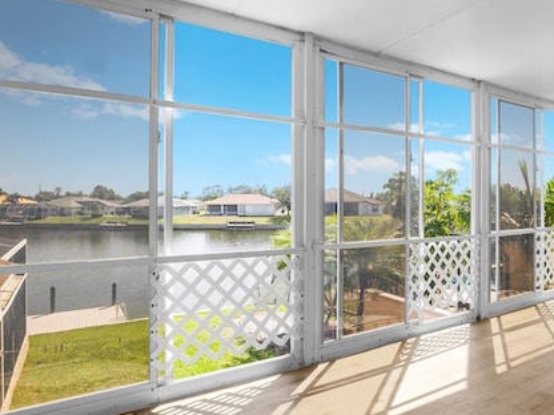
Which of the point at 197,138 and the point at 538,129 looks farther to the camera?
the point at 538,129

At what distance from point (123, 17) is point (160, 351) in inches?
79.4

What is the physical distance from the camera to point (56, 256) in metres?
2.20

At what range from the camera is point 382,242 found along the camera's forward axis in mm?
3248

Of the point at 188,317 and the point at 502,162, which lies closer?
the point at 188,317

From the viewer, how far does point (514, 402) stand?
7.13 feet

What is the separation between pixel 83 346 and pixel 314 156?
6.39ft

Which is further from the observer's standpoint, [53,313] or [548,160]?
[548,160]

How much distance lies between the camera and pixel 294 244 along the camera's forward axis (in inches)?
113

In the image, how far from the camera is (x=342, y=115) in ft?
10.3

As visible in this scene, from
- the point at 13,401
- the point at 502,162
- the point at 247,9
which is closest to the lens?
the point at 13,401

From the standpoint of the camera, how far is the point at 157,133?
2.42 meters

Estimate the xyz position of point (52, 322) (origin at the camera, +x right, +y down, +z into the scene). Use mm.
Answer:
(-1226, 638, 2167)

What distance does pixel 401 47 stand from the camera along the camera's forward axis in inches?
124

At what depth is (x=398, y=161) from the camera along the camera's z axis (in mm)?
3421

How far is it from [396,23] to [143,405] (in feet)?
9.87

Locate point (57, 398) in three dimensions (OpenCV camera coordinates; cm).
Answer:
(-120, 105, 214)

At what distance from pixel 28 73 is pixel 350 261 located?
2.45 meters

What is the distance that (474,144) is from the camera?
385 cm

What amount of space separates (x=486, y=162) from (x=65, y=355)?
13.2 ft

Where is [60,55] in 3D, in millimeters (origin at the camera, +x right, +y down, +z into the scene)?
(-1188, -836, 2262)

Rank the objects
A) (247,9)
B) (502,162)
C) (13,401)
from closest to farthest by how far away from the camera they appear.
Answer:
1. (13,401)
2. (247,9)
3. (502,162)

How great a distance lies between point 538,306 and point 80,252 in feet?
15.5
